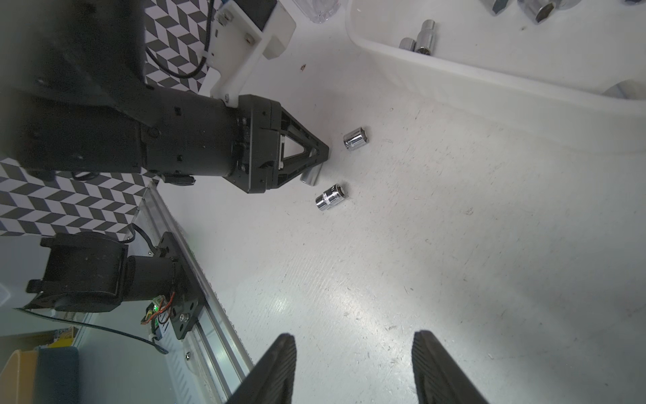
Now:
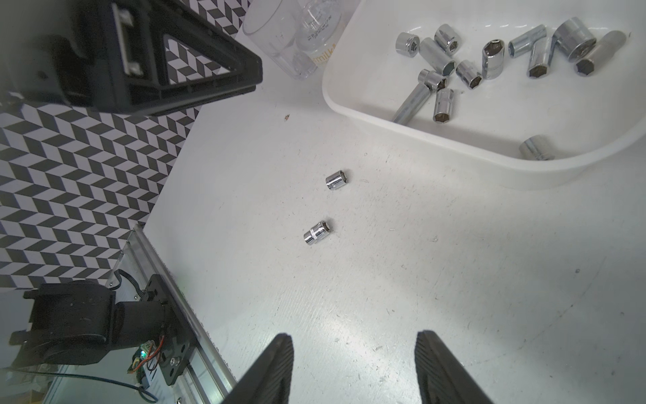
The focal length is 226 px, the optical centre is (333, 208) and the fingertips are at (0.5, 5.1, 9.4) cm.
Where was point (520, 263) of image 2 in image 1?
[580, 246]
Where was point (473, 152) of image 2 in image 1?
[534, 89]
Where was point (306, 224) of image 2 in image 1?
[319, 188]
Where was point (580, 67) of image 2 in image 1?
out of view
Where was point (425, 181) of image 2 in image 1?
[463, 142]
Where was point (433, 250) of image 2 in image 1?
[466, 225]
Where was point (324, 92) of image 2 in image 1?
[348, 25]
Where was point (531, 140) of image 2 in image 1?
[619, 87]
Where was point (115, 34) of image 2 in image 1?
out of view
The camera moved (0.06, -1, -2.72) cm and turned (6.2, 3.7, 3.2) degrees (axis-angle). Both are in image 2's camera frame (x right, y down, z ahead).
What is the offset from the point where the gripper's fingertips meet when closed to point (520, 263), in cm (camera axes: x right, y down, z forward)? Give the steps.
Match in image 1: (580, 246)
Lens distortion: small
Corrected for the turn = (580, 246) rotated by (-6.2, -3.7, -3.2) degrees = (557, 255)
Parallax in x = 557 - 520 = 37 px
Pixels from centre = 557 - 333 = 224 px
Depth = (focal length · move right - pixels from centre · move ahead) / parallax = (226 · 0.06 - 224 · (-2.72)) / 37 = (13.56 - (-609.28)) / 37 = 622.84 / 37 = 16.8 cm
Right of the camera ≈ 13.9 cm
Down from the camera ≈ 3.8 cm
Offset = (right, down, depth) - fingertips = (13.9, 3.8, 16.8) - (0.5, 5.1, 9.4) = (13.4, -1.3, 7.4) cm
Between the fingers? no
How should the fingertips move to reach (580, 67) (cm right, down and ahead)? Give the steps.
Match in image 1: out of view, so can't triangulate
Depth ≈ 17.2 cm
Right of the camera ≈ 18.8 cm
Down from the camera ≈ -10.2 cm
Offset = (right, down, depth) - fingertips = (18.8, -10.2, 17.2) - (0.5, 5.1, 9.4) = (18.3, -15.3, 7.8) cm
Between the fingers? no
